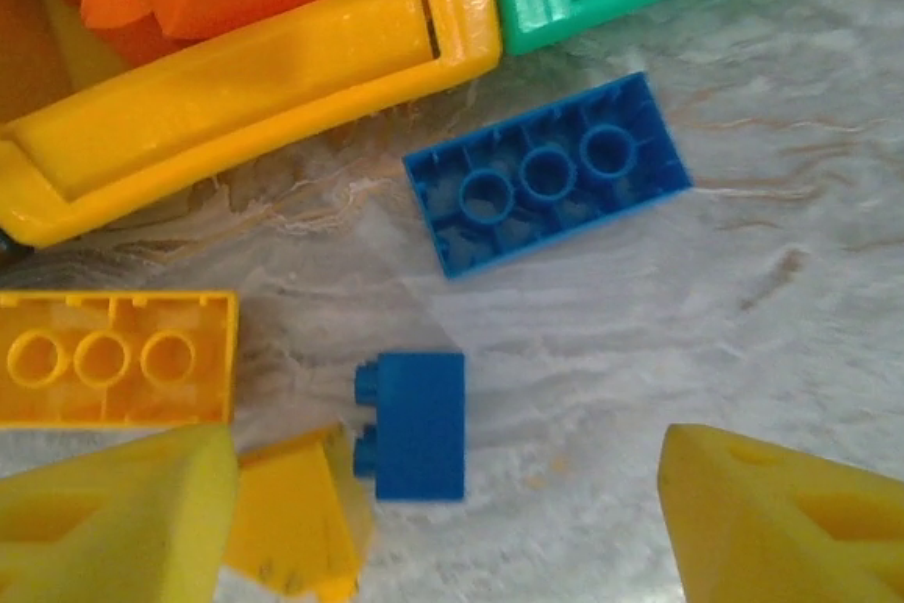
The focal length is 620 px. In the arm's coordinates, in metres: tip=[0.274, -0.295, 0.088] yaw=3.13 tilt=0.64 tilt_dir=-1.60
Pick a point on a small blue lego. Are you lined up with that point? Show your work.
Small blue lego: at (411, 425)
Going straight down, the gripper lands at: (444, 427)
Error right in the image ≈ -0.008 m
Error up in the image ≈ 0.000 m
Image right, in the arm's axes = (cos(yaw), sin(yaw)) = (cos(3.13), sin(3.13)) = (-1.000, 0.012)
Image up, in the arm's axes = (-sin(yaw), cos(yaw)) = (-0.012, -1.000)
Move = error right × image right + error up × image up = -0.008 × (-1.000, 0.012) + 0.000 × (-0.012, -1.000) = (0.008, 0.000) m
Target = tip + move = (0.274, -0.295) + (0.008, 0.000) = (0.282, -0.295) m
Distance to move = √(0.008² + 0.000²) = 0.008 m
Lined up (within 0.02 m)? 0.008 < 0.02, so yes
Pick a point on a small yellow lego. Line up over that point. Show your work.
Small yellow lego: at (297, 517)
Going straight down, the gripper lands at: (444, 427)
Error right in the image ≈ -0.032 m
Error up in the image ≈ -0.018 m
Image right, in the arm's axes = (cos(yaw), sin(yaw)) = (cos(3.13), sin(3.13)) = (-1.000, 0.012)
Image up, in the arm's axes = (-sin(yaw), cos(yaw)) = (-0.012, -1.000)
Move = error right × image right + error up × image up = -0.032 × (-1.000, 0.012) + (-0.018) × (-0.012, -1.000) = (0.032, 0.018) m
Target = tip + move = (0.274, -0.295) + (0.032, 0.018) = (0.306, -0.277) m
Distance to move = √(0.032² + 0.018²) = 0.037 m
Lined up before moving (within 0.02 m)? 0.037 ≥ 0.02, so no
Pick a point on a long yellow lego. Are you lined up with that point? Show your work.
Long yellow lego: at (100, 355)
Going straight down, the gripper lands at: (444, 427)
Error right in the image ≈ -0.083 m
Error up in the image ≈ 0.015 m
Image right, in the arm's axes = (cos(yaw), sin(yaw)) = (cos(3.13), sin(3.13)) = (-1.000, 0.012)
Image up, in the arm's axes = (-sin(yaw), cos(yaw)) = (-0.012, -1.000)
Move = error right × image right + error up × image up = -0.083 × (-1.000, 0.012) + 0.015 × (-0.012, -1.000) = (0.083, -0.016) m
Target = tip + move = (0.274, -0.295) + (0.083, -0.016) = (0.357, -0.311) m
Distance to move = √(0.083² + (-0.016)²) = 0.085 m
Lined up (within 0.02 m)? 0.085 ≥ 0.02, so no
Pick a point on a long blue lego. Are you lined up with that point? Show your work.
Long blue lego: at (545, 174)
Going straight down, the gripper lands at: (444, 427)
Error right in the image ≈ 0.025 m
Error up in the image ≈ 0.059 m
Image right, in the arm's axes = (cos(yaw), sin(yaw)) = (cos(3.13), sin(3.13)) = (-1.000, 0.012)
Image up, in the arm's axes = (-sin(yaw), cos(yaw)) = (-0.012, -1.000)
Move = error right × image right + error up × image up = 0.025 × (-1.000, 0.012) + 0.059 × (-0.012, -1.000) = (-0.026, -0.059) m
Target = tip + move = (0.274, -0.295) + (-0.026, -0.059) = (0.248, -0.354) m
Distance to move = √((-0.026)² + (-0.059)²) = 0.064 m
Lined up (within 0.02 m)? 0.064 ≥ 0.02, so no
